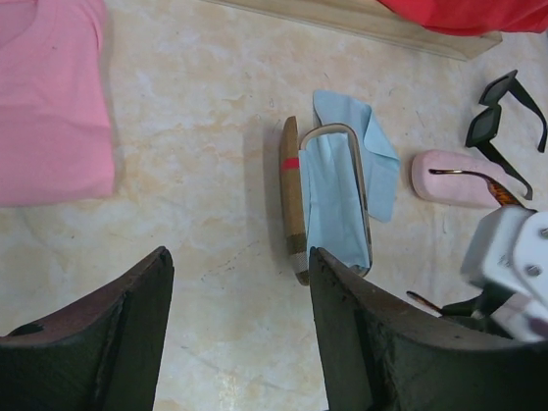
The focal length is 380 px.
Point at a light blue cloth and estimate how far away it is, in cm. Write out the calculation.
Position in the image: (333, 107)
Edge pixels: (334, 92), (393, 203)
Size in the image = sqrt((393 - 334)**2 + (203 - 92)**2) = 126 px
Real size ~ 14.9 cm
Depth = focal length * real size / size in the image = 380 * 14.9 / 126 = 44.9 cm
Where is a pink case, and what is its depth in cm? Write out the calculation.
Position in the image: (464, 190)
Edge pixels: (453, 204), (462, 155)
Size in the image = sqrt((462 - 453)**2 + (204 - 155)**2) = 50 px
Real size ~ 6.1 cm
Depth = focal length * real size / size in the image = 380 * 6.1 / 50 = 46.4 cm
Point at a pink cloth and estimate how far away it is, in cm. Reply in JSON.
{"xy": [15, 124], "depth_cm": 28.2}
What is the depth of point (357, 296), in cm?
9.5
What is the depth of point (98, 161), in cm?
29.4
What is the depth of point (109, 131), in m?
0.31
